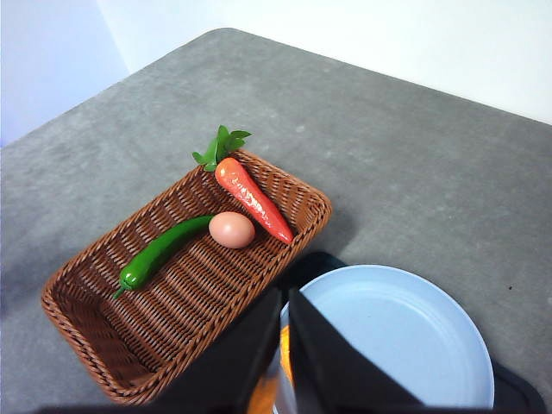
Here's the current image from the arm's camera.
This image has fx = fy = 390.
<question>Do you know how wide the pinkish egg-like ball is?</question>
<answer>I'd put it at 5.4 cm.</answer>
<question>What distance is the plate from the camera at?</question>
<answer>40.4 cm.</answer>
